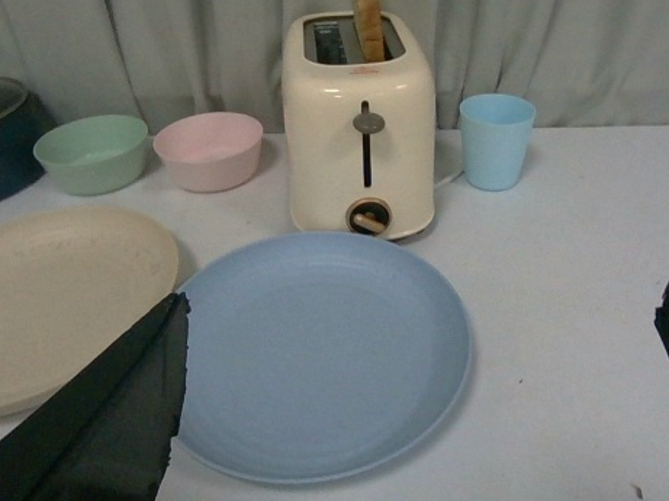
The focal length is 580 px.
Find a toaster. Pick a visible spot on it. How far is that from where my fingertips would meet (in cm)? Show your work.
Where the fingertips would meet: pixel (398, 296), depth ≈ 10.0 cm
Toaster: pixel (360, 119), depth ≈ 44.5 cm
Ahead = object depth − fingertip depth = 44.5 − 10.0 = 34.5 cm
Right of the fingertips ≈ -0.2 cm
Down from the fingertips ≈ -5.9 cm
Total distance = √(ahead² + right² + down²) = √(34.5² + (-0.2)² + (-5.9)²) = 35.0 cm
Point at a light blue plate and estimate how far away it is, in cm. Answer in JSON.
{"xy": [331, 337], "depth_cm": 42.8}
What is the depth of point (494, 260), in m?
0.511
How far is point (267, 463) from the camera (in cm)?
34.1
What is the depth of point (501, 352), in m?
0.422
